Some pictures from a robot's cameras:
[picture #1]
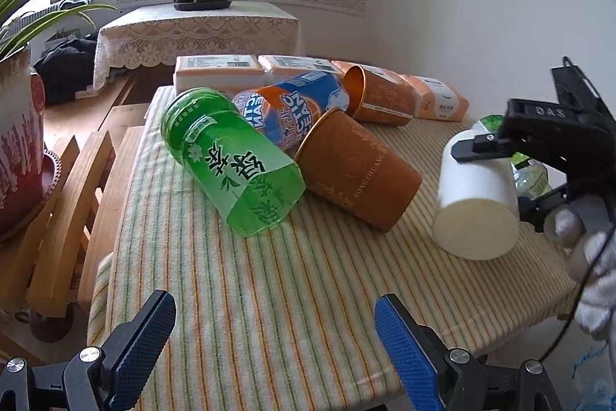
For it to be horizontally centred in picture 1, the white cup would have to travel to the left.
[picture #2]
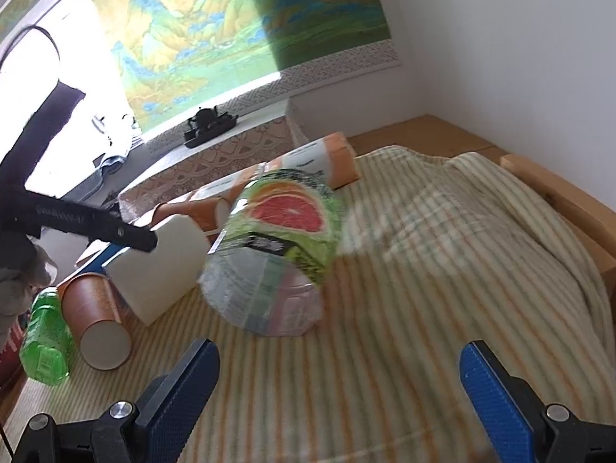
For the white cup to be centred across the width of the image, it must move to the right.
